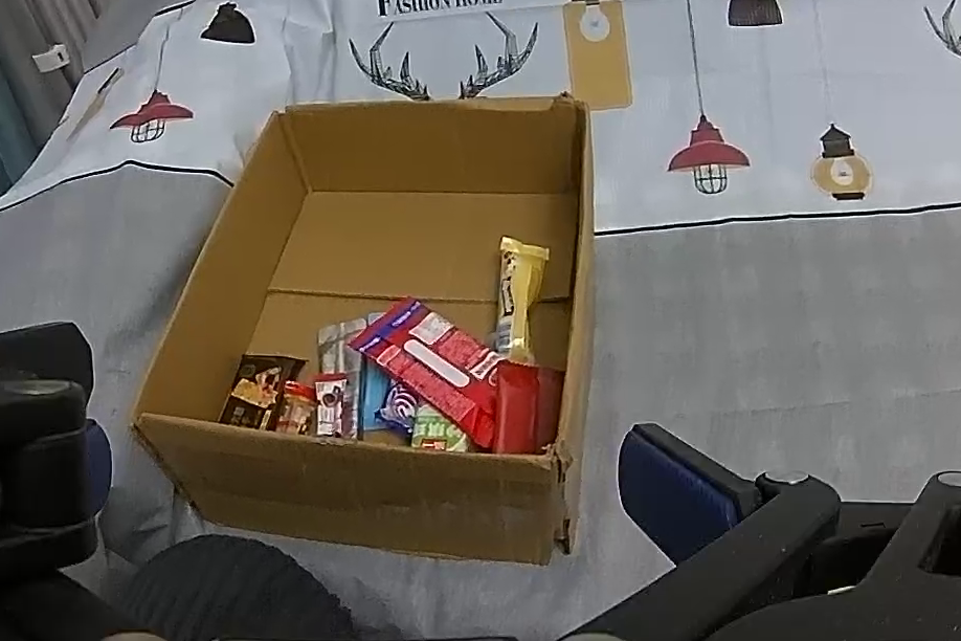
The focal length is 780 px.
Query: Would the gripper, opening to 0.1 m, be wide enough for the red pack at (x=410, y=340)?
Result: yes
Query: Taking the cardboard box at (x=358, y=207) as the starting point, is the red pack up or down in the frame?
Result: down
